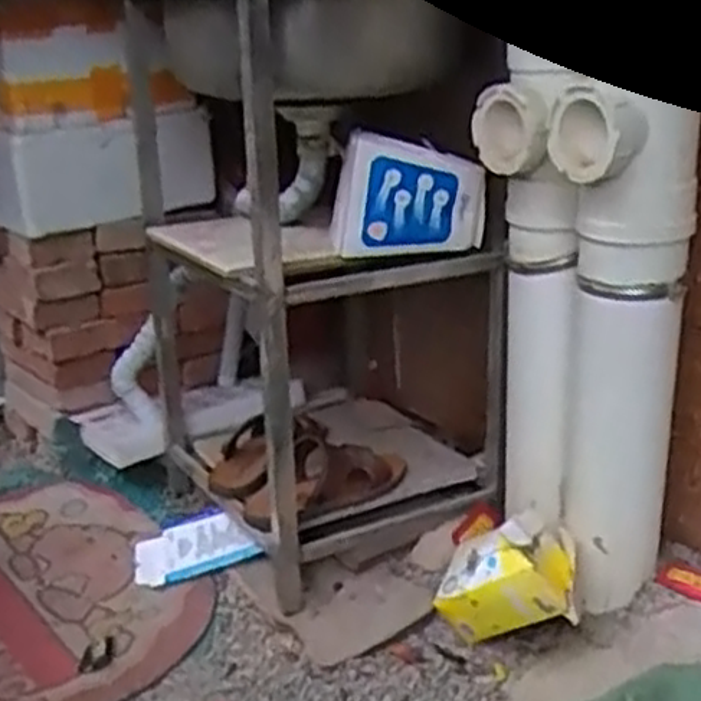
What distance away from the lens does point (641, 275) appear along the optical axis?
100.9 cm

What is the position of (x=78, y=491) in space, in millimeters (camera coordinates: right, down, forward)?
(-422, 219, 1548)

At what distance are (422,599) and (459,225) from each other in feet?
1.49

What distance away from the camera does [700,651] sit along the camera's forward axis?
41.59 inches

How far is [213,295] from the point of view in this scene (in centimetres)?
166.7

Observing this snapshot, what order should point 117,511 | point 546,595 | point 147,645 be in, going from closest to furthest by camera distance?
point 546,595, point 147,645, point 117,511

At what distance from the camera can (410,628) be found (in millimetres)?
1185

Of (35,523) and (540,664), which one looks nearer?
(540,664)

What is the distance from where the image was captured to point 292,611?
4.077ft

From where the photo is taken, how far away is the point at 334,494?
1293 millimetres

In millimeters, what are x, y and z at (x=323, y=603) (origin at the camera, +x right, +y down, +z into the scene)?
(-34, 314, 1232)

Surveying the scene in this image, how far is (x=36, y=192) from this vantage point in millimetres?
1486

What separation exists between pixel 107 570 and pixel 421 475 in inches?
18.03

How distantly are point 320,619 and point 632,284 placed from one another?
54.5cm

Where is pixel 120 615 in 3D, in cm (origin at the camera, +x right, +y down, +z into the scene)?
(-29.5, 33.9, 127.1)

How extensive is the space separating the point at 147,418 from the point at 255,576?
35.8 cm

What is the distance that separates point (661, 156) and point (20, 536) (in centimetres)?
104.0

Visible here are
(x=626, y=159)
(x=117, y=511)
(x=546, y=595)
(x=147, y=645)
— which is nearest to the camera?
(x=626, y=159)

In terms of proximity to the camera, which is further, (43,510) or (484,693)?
(43,510)

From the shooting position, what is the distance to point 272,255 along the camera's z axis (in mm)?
1091

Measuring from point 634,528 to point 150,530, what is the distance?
704mm

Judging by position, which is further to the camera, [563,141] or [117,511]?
[117,511]

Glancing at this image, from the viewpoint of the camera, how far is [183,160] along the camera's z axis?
1500 millimetres
